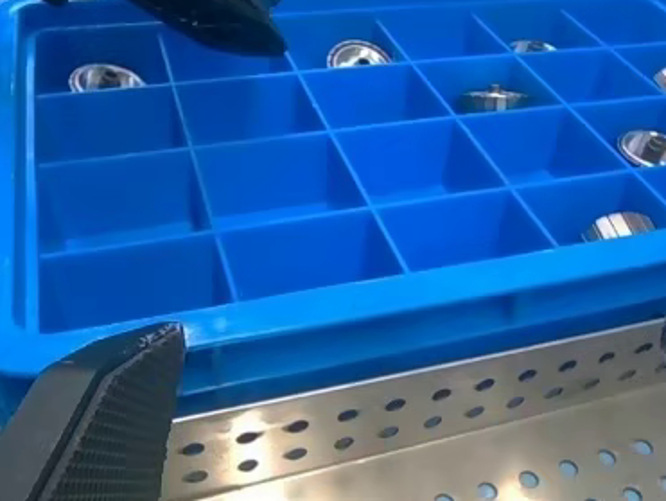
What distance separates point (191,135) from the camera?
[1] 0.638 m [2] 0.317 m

[2] 0.317 m

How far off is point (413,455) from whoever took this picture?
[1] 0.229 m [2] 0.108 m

[1] 0.229 m

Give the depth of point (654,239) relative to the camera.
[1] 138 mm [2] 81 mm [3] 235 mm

[3] 235 mm

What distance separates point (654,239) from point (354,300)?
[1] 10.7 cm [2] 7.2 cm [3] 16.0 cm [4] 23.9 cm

[1] 10.7 cm

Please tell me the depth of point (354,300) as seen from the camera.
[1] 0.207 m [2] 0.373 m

[1] 0.207 m

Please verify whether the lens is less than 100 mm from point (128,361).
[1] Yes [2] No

[1] Yes

